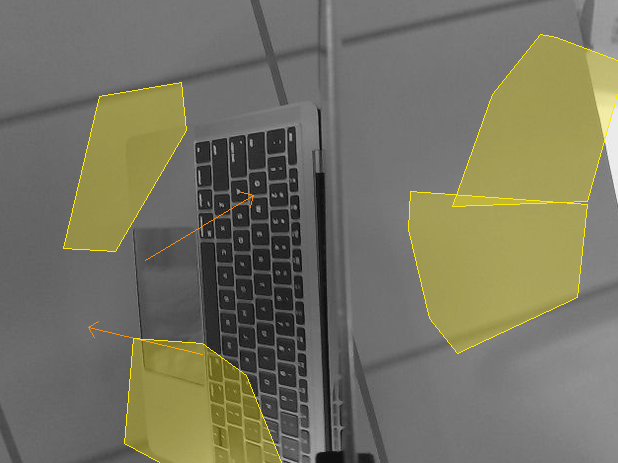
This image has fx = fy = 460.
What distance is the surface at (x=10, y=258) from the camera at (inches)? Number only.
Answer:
18.9
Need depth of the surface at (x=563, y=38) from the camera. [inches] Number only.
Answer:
22.0
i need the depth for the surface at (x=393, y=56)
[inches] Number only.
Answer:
20.9
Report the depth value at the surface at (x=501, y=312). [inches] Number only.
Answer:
21.5
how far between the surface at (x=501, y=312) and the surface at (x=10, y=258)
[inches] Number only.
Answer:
21.7
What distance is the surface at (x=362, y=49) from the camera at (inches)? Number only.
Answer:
20.5
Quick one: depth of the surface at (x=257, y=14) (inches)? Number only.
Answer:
20.6
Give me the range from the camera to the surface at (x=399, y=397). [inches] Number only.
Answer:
20.7
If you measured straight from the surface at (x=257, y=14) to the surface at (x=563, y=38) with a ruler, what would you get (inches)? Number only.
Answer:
14.6
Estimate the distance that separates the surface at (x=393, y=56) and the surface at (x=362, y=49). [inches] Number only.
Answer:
1.5
